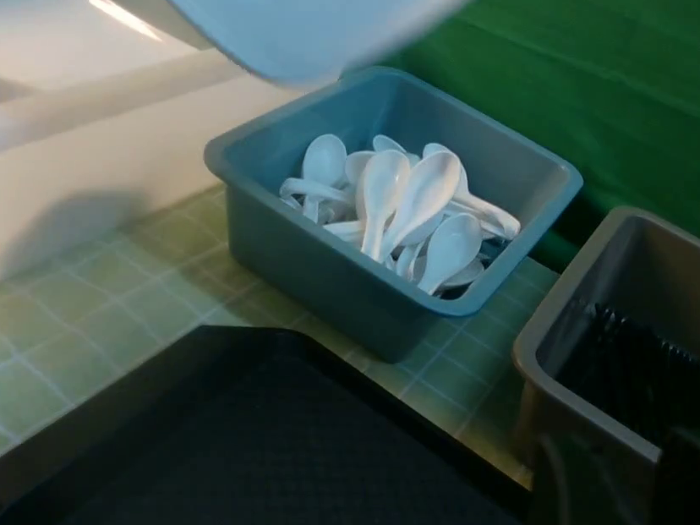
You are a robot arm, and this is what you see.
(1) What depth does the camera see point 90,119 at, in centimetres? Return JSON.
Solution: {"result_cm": 46.9}
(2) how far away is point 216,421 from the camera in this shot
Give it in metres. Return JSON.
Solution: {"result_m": 0.486}
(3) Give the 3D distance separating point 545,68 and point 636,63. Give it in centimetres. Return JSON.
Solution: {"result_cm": 7.7}
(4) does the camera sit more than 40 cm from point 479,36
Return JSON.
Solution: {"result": true}
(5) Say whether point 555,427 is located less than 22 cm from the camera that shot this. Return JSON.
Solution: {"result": false}
